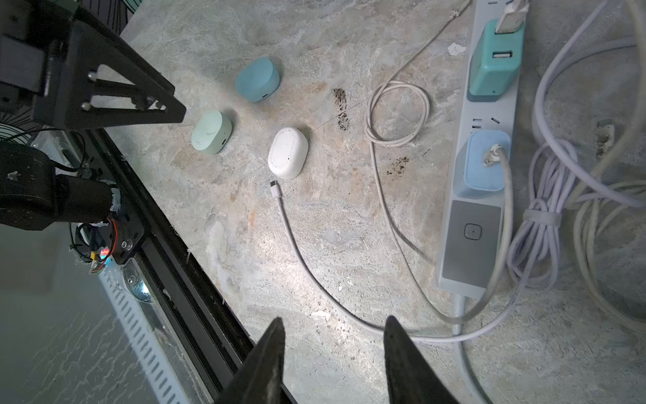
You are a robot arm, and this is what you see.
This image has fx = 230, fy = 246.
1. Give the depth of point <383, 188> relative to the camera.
Around 25.7 cm.
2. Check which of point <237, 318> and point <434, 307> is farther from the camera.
I'd go with point <237, 318>.
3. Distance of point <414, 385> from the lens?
Roughly 6.2 cm from the viewpoint.
